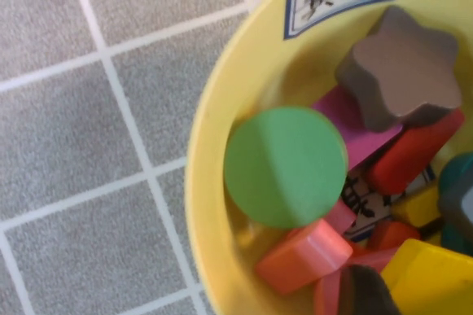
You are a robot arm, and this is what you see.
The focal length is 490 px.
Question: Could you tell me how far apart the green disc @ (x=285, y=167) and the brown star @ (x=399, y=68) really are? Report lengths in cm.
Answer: 4.0

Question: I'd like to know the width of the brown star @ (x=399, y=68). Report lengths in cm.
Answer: 3.2

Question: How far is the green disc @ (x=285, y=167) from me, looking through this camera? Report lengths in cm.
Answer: 13.1

